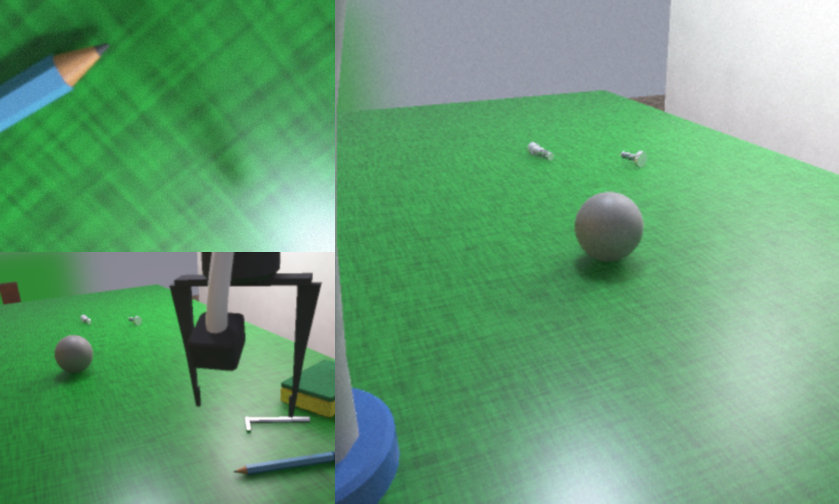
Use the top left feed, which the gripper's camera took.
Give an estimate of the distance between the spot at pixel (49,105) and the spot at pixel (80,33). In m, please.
I get 0.02 m.
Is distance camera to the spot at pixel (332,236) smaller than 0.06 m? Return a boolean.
False
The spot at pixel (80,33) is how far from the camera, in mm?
I'd estimate 113 mm.
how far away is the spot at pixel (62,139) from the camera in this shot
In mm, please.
It's about 119 mm away.
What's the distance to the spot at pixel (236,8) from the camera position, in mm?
114 mm from the camera.
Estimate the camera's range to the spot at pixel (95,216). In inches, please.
I'd say 5 in.
